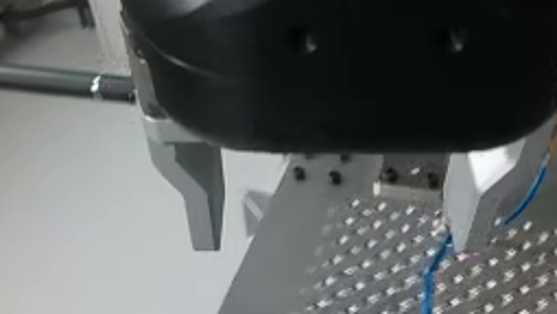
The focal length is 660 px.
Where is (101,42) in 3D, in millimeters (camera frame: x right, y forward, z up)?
(-551, 2100, 356)

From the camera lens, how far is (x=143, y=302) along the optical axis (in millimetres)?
1386

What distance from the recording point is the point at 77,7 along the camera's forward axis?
2291 millimetres

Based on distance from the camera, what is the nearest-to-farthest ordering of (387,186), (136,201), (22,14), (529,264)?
(529,264) < (387,186) < (136,201) < (22,14)

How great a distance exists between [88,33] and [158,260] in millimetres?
1114

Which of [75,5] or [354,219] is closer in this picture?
[354,219]

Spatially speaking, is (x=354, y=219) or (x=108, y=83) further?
(x=108, y=83)

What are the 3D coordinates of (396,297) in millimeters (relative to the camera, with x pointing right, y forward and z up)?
(75, 415, -89)

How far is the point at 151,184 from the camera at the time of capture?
5.521 ft

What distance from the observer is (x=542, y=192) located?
19.00 inches

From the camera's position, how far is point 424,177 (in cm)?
50.0

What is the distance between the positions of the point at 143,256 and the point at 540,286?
3.900 feet

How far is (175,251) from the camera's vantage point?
4.904 feet

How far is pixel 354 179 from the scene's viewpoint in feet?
1.683

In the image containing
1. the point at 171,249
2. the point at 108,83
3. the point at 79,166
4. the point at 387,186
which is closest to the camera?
the point at 387,186

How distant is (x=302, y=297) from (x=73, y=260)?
46.77 inches

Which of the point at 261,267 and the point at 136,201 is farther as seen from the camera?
the point at 136,201

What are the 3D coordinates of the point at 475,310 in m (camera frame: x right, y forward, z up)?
(0.120, 0.401, -0.094)

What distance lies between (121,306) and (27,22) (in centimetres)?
135.1

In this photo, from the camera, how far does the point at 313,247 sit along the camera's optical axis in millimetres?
457

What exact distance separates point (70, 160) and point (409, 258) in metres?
1.490

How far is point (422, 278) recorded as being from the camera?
1.403ft

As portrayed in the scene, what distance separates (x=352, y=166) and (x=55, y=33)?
2.028 metres
